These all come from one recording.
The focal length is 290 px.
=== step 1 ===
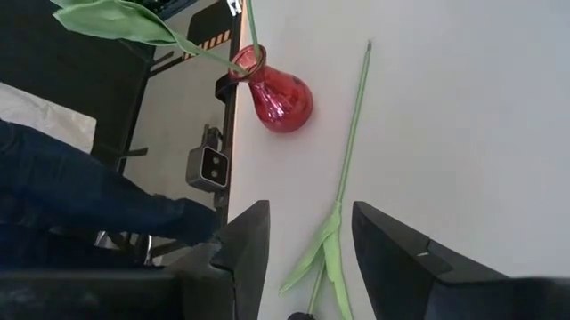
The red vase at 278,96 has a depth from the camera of 31.3 cm.
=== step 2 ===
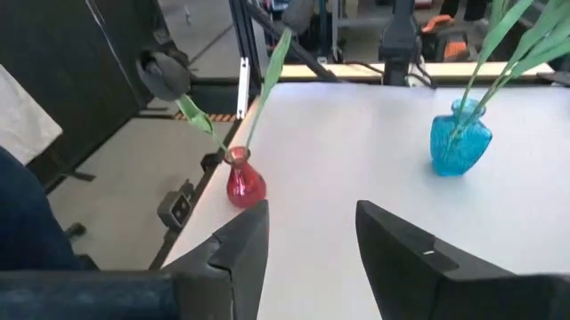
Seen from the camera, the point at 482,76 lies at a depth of 71.9 cm.
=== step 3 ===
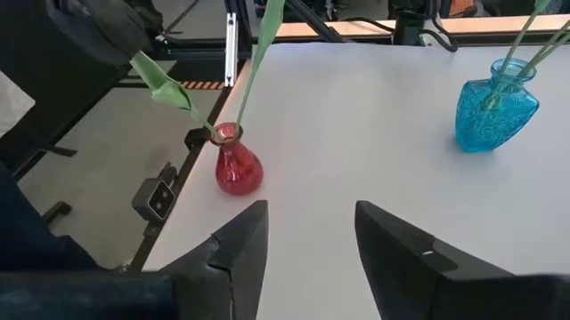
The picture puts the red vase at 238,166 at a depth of 39.5 cm.
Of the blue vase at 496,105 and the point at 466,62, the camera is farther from the point at 466,62.
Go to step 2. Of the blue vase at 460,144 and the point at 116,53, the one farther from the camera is the point at 116,53.
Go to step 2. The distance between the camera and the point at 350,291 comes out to 37.9 cm.
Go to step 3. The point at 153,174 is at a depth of 158.4 cm.
